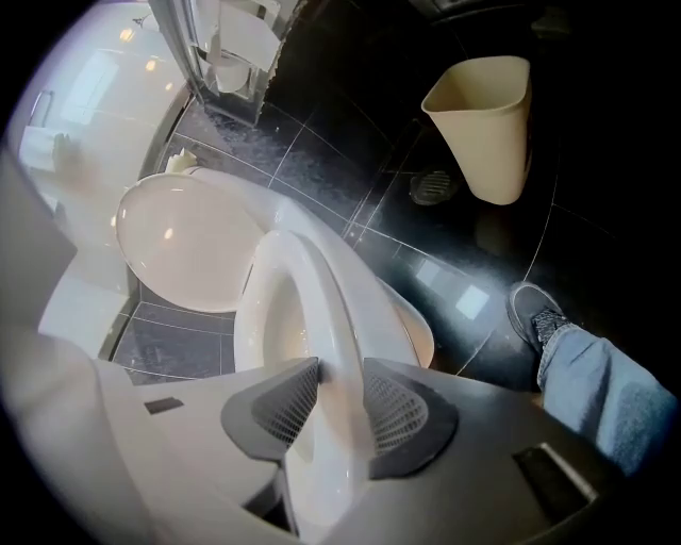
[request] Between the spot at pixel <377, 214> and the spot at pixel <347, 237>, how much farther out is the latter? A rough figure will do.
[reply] 11 centimeters
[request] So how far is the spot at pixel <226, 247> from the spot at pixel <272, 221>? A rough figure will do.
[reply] 13 centimeters
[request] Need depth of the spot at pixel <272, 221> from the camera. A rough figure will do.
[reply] 38 centimeters
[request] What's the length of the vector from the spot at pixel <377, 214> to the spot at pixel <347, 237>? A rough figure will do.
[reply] 19 centimeters
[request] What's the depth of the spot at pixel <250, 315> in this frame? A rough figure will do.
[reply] 35 centimeters
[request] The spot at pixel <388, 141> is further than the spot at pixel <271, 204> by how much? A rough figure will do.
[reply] 24 centimeters
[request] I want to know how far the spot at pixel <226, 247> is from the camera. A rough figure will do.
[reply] 34 centimeters
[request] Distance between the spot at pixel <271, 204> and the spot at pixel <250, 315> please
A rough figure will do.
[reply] 29 centimeters
